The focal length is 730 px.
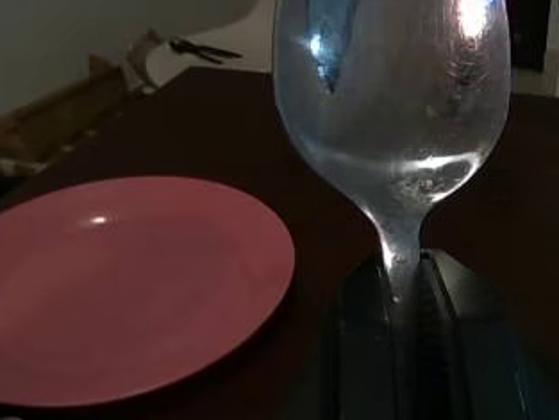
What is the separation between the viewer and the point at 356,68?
0.124 meters

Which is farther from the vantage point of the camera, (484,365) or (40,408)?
(40,408)

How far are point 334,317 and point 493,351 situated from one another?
0.062 ft

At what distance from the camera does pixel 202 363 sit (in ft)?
1.127

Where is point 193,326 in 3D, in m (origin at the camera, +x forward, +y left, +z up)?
(0.376, 0.044, -0.059)

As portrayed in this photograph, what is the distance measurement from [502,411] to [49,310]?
36.8cm

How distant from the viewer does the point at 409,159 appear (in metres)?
0.124

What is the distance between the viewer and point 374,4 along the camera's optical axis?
0.403 ft

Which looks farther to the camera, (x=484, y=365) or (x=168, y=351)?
(x=168, y=351)

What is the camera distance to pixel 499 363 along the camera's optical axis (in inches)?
3.04

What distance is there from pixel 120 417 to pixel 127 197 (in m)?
0.190

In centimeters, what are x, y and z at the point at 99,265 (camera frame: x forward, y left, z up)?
(44.0, 10.8, -3.3)

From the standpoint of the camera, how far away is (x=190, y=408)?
0.333 metres

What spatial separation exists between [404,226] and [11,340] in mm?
317

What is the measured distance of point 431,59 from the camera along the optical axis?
122 millimetres

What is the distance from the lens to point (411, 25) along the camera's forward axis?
122mm

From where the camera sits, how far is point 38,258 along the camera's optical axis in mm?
448

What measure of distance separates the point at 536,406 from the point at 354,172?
0.199 ft

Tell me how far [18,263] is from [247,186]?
0.516 feet

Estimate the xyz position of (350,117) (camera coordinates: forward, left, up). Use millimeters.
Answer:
(126, -13, 16)
